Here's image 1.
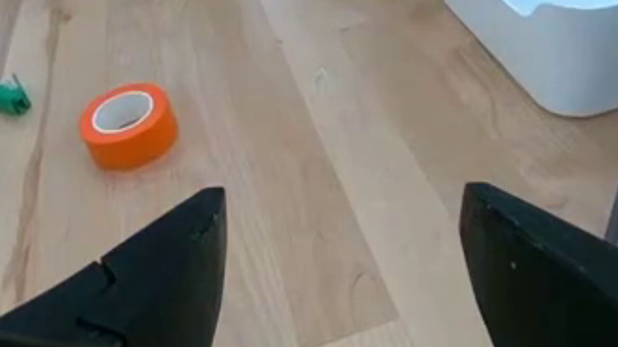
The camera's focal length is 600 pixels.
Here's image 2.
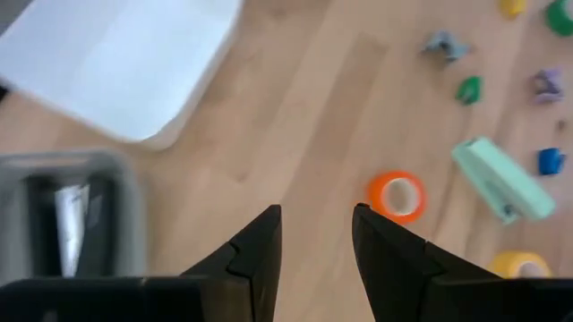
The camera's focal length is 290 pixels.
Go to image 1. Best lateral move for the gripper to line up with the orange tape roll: left.
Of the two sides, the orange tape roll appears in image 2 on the right.
